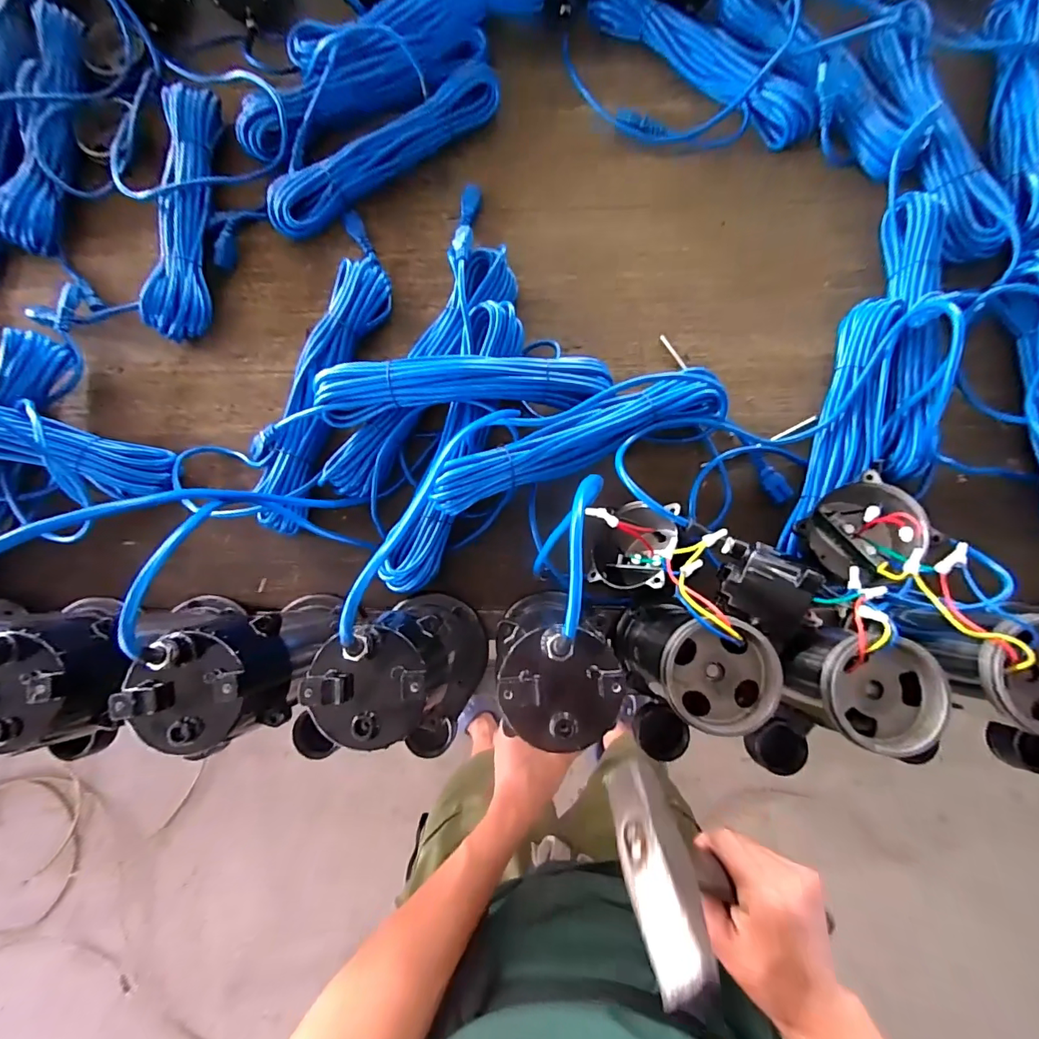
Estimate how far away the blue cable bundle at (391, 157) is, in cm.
62.7
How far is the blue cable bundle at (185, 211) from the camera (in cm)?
61.4
